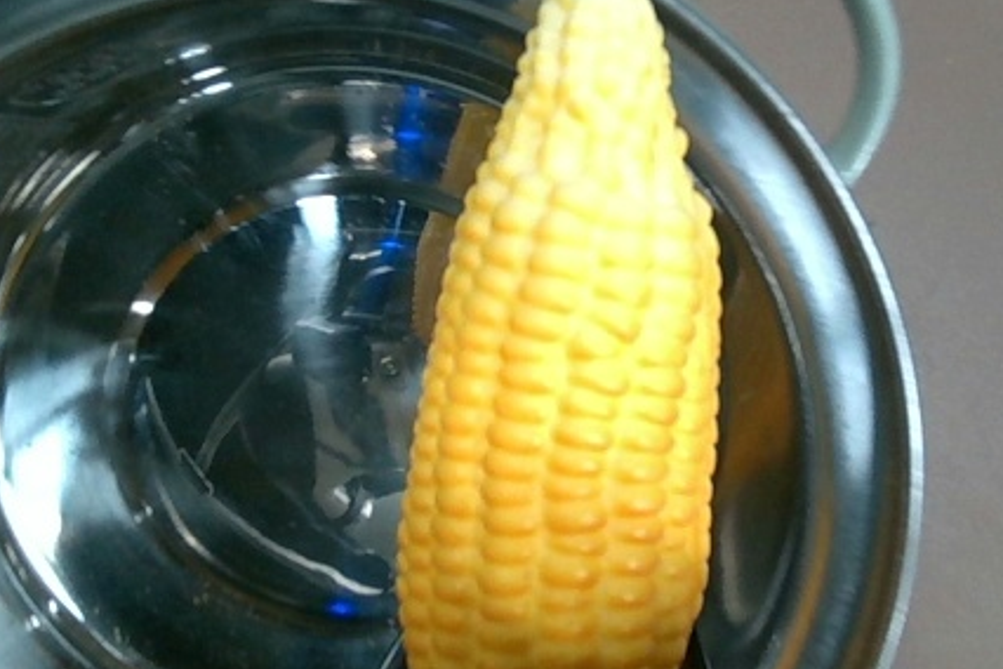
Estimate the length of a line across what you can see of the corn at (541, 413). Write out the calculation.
True span ≈ 4.1 cm
Edge pixels: (420, 404), (716, 426)
Span in the image = √((716 - 420)² + (426 - 404)²) = 297 px
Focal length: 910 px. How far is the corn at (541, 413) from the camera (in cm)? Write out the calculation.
Depth = focal length · true span / span in the image = 910 · 4.1 / 297 = 12.6 cm
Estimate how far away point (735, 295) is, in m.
0.196
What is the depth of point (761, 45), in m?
0.300
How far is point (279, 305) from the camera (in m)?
0.241
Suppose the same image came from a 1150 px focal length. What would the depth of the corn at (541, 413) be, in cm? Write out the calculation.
Depth = focal length · true span / span in the image = 1150 · 4.1 / 297 = 15.9 cm
